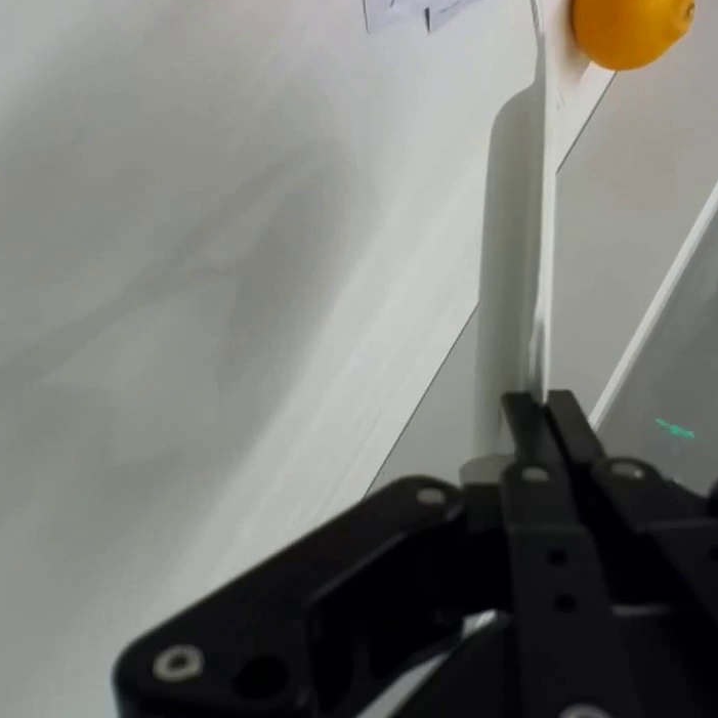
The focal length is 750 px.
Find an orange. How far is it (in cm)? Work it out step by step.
Position in the image: (633, 14)
Edge pixels: (573, 25), (688, 25)
Span in the image = 688 - 573 = 115 px
Actual span ≈ 6.4 cm
Distance from the camera = focal length · actual span / span in the image = 750 · 6.4 / 115 = 41.7 cm
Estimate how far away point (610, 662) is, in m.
0.076
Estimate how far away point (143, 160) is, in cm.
25.6
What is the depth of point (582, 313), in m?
0.474
